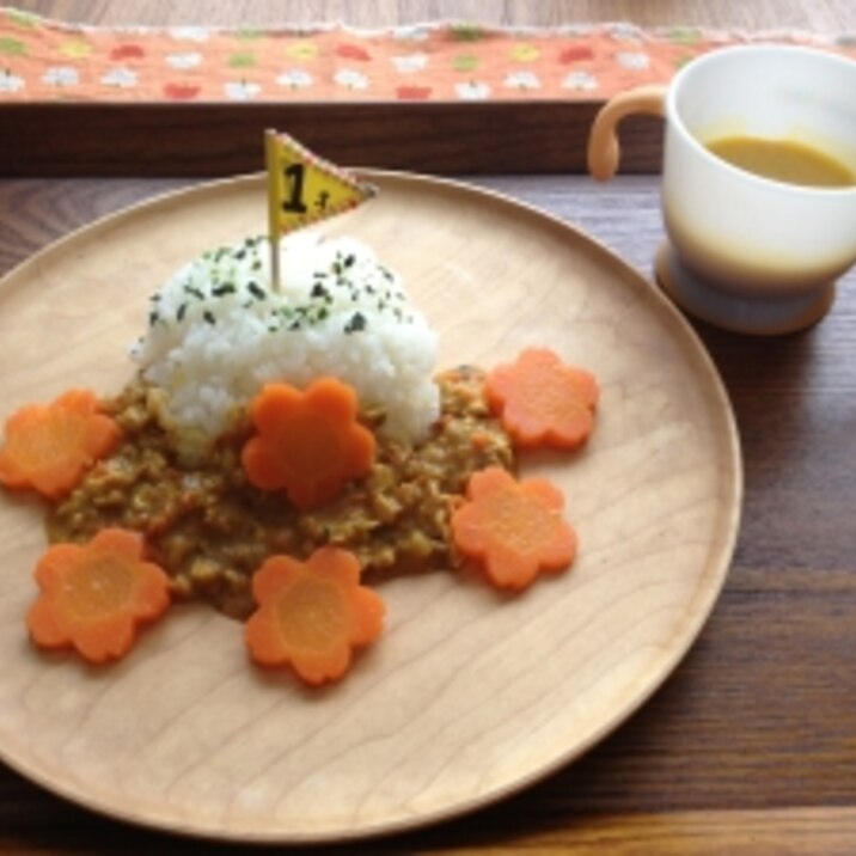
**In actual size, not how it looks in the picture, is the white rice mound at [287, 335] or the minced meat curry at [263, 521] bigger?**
the minced meat curry

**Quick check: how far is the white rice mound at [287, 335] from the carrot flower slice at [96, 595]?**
4.1in

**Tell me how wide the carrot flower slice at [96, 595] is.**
1.6in

